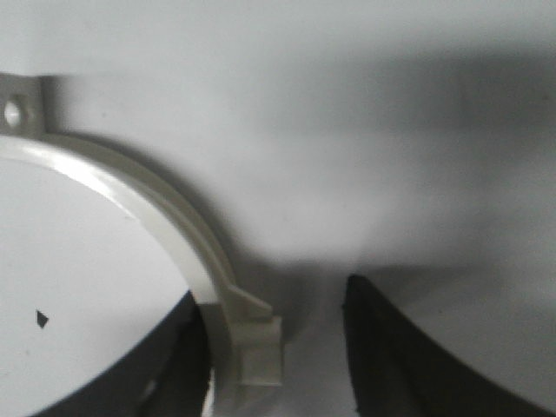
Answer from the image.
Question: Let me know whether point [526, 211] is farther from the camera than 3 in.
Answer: yep

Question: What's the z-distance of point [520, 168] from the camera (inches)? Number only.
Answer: 4.7

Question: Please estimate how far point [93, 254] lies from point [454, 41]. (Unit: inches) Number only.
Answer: 4.7

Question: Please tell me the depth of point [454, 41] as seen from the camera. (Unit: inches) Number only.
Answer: 4.5

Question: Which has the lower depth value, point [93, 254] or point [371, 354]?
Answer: point [371, 354]

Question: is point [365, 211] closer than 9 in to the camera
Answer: yep

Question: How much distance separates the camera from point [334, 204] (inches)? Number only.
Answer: 4.8

